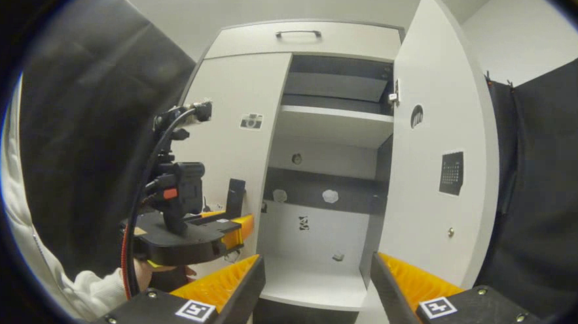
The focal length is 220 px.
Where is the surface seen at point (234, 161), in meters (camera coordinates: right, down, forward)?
(-0.096, -0.002, 0.353)

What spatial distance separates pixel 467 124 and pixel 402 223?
0.160 m

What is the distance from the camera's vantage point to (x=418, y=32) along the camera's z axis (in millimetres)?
185

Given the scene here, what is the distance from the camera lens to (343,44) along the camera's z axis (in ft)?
1.219

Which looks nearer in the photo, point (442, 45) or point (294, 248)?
point (442, 45)

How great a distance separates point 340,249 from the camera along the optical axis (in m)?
0.565

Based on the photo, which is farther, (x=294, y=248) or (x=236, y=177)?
(x=294, y=248)

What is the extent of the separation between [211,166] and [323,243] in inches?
16.83

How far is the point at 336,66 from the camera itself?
1.360 ft

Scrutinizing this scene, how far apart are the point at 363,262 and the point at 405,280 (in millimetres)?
482

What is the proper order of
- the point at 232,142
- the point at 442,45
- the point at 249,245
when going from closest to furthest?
the point at 442,45
the point at 249,245
the point at 232,142

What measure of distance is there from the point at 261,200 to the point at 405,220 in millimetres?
219

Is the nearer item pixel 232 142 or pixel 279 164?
pixel 232 142

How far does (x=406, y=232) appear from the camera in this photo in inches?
7.50

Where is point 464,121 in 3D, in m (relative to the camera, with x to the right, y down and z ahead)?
(0.122, -0.035, 0.107)

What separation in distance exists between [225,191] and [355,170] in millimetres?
387

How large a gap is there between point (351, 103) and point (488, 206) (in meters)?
0.573

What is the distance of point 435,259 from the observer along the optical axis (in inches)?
4.49

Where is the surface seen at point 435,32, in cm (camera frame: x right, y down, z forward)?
(14.5, -15.9, 13.7)

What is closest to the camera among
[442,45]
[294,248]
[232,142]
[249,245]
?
[442,45]

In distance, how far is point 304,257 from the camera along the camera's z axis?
594 mm

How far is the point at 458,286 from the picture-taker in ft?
0.240

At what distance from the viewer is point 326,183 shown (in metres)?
0.608
